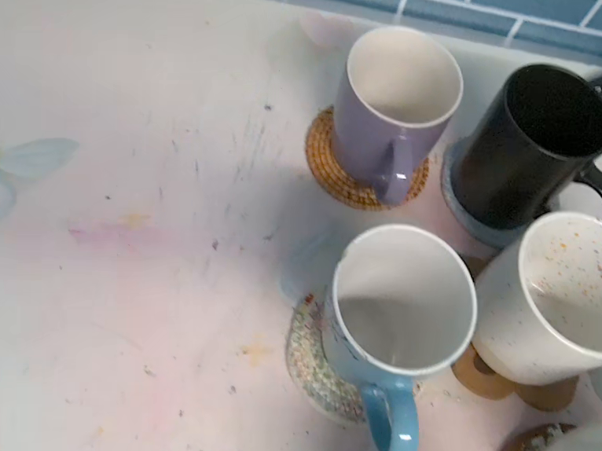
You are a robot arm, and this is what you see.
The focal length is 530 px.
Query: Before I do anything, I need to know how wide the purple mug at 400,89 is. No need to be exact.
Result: around 8 centimeters
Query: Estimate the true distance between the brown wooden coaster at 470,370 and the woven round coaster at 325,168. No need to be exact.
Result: around 19 centimeters
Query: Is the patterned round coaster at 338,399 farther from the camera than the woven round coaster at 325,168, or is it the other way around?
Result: the woven round coaster
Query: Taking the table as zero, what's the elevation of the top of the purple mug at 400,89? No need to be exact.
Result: around 9 centimeters
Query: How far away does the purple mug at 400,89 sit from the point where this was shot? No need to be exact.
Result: around 44 centimeters
